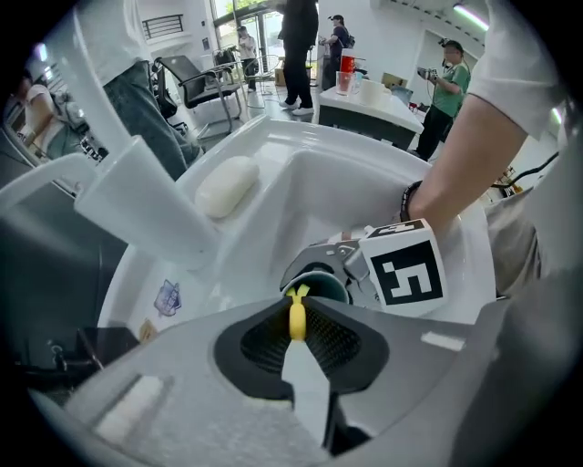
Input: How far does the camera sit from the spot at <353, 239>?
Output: 15.1cm.
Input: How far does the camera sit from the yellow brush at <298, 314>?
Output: 9.3cm.
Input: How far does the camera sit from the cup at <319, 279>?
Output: 16.2cm.
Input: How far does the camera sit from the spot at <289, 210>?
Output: 23.8cm.
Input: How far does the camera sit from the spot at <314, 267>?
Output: 17.1cm.
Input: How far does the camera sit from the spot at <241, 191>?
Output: 14.6cm.
